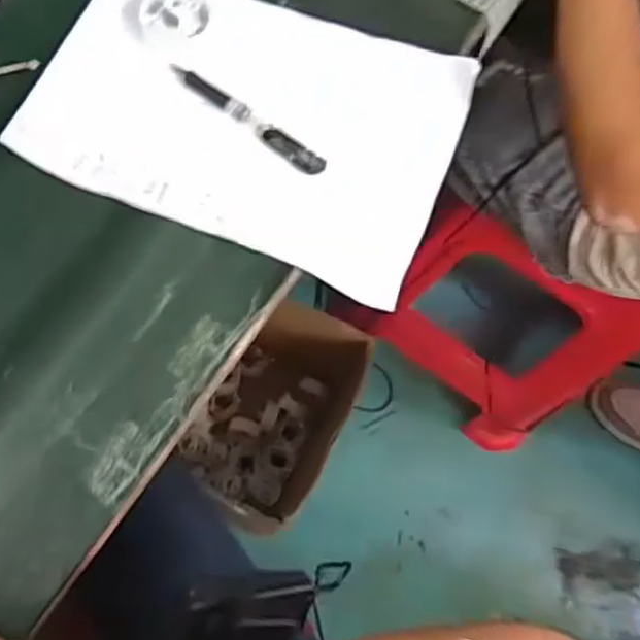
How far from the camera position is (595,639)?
114.5 cm

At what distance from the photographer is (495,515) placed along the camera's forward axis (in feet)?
3.95

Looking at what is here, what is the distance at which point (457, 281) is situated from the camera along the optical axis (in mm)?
1336

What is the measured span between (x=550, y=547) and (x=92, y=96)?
104.9 cm

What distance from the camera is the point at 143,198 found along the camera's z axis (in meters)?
0.44

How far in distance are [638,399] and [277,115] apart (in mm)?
964

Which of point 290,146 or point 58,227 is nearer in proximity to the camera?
point 58,227

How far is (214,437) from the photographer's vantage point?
3.533 ft

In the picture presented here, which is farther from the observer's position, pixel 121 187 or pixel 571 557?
pixel 571 557

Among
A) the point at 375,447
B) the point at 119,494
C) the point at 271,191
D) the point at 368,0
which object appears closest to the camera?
the point at 119,494

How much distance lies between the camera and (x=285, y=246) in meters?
0.46

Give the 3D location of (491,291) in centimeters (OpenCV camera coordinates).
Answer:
(28.9, -5.3, 130.4)

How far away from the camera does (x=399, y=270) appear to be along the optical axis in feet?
1.59

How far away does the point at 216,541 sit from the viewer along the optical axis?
0.59m

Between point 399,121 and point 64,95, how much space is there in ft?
0.81

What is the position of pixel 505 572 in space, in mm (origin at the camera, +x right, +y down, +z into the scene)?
(281, 405, 1180)

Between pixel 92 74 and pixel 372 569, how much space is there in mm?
903

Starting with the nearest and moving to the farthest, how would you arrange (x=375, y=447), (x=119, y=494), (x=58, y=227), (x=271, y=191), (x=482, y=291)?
(x=119, y=494), (x=58, y=227), (x=271, y=191), (x=375, y=447), (x=482, y=291)

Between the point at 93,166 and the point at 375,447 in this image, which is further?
the point at 375,447

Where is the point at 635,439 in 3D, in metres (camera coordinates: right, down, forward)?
(0.497, 0.196, 1.253)

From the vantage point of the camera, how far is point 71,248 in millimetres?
421

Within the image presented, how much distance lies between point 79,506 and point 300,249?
221 mm

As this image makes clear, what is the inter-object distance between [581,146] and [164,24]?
34.7 centimetres
